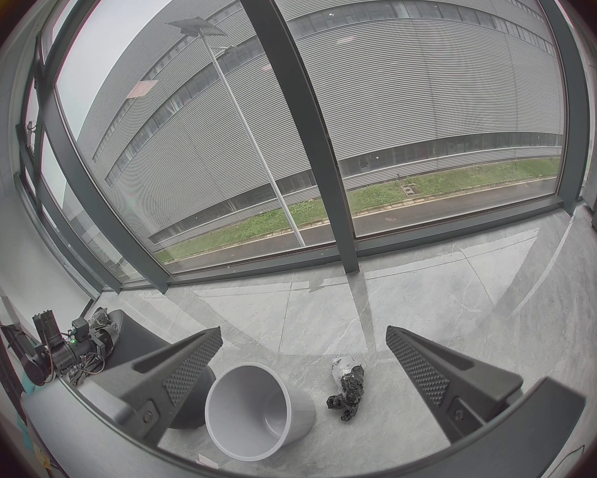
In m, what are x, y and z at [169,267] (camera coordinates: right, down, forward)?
(-1.050, 0.229, 1.226)

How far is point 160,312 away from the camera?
3.432ft

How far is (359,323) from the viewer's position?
563 mm

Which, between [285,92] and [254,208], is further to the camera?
[254,208]

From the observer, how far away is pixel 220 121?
1.760ft

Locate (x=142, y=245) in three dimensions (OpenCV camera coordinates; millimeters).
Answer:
(-1215, 43, 1090)

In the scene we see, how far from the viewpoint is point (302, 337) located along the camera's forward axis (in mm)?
603

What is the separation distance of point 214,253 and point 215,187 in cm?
46.8

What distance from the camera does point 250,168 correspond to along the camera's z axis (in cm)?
65.0

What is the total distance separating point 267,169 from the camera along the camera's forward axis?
0.641 metres

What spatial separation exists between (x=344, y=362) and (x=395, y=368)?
163mm

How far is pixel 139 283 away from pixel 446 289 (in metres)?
2.528

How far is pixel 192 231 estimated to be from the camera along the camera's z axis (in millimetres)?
918

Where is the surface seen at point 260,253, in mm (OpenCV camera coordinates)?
(-213, 81, 967)

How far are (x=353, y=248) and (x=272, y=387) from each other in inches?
22.01

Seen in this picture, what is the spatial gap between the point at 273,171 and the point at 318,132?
0.269 m

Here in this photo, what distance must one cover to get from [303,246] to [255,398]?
66.8cm

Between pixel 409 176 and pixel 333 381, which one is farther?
pixel 409 176

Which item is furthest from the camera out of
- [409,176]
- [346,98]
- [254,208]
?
[254,208]

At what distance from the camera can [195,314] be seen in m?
0.897

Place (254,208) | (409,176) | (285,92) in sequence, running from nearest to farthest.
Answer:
(285,92) → (409,176) → (254,208)

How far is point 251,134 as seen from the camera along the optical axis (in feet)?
1.846
